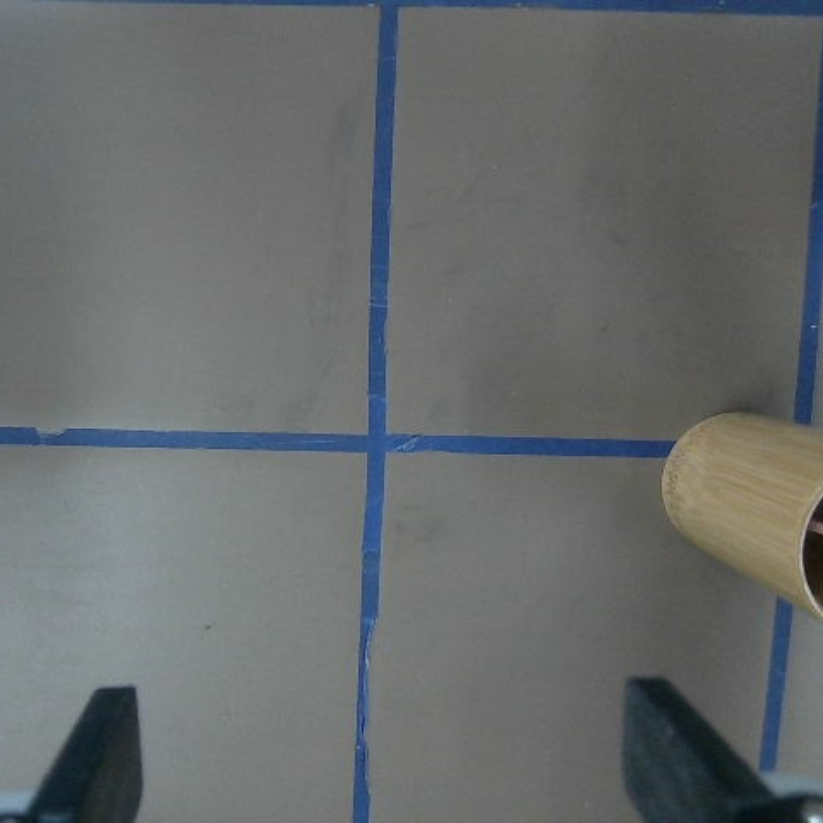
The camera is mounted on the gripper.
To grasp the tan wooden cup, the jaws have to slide right.
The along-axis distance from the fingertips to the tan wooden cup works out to 20.3 centimetres.
